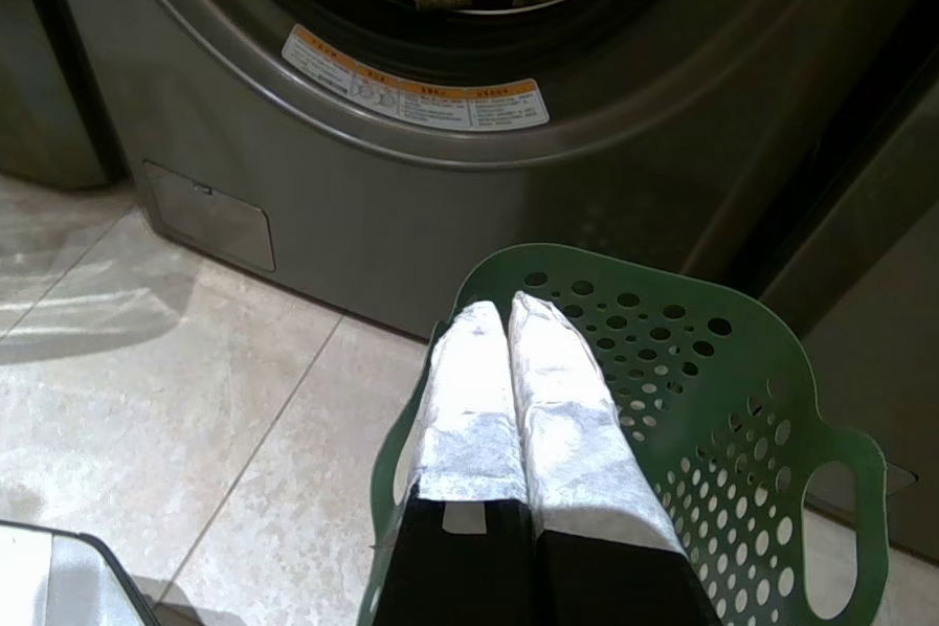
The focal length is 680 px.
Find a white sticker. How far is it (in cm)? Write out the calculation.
Location: (453, 108)
Opposite edges: (284, 57), (548, 119)
Size in the image = √((548 − 284)² + (119 − 57)²) = 271 px
True size ≈ 25.1 cm
Depth = focal length × true size ÷ size in the image = 680 × 25.1 ÷ 271 = 63.0 cm
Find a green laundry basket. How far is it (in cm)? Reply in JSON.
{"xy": [700, 357], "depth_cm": 59.9}
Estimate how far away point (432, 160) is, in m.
0.611
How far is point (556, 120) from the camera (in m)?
0.565
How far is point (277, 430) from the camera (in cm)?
78.1
